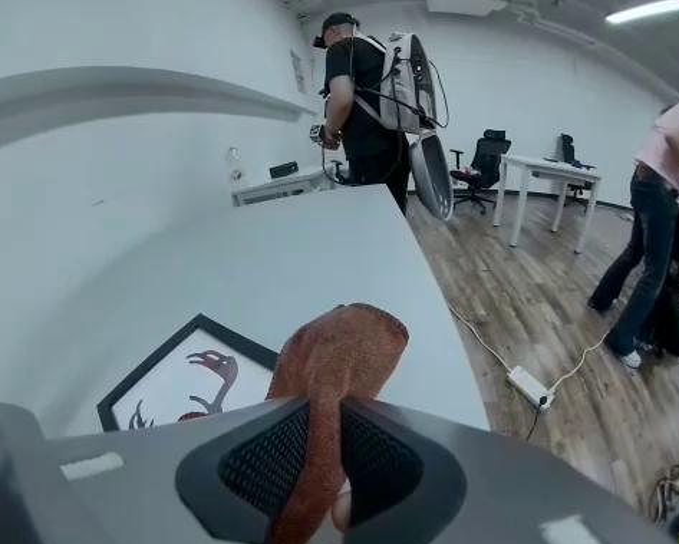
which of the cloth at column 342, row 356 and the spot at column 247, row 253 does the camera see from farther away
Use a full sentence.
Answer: Between the cloth at column 342, row 356 and the spot at column 247, row 253, the one lying at greater depth is the spot at column 247, row 253.
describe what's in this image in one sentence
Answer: A gripper holds a reddish-brown cloth over a white table with a black-framed antler picture on it, while two people stand in a white-walled room with desks and office chairs.
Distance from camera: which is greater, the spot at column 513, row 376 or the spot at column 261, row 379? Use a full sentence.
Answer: Of the spot at column 513, row 376 and the spot at column 261, row 379, the one with the larger depth is the spot at column 513, row 376.
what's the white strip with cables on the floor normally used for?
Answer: Powering several electrical devices
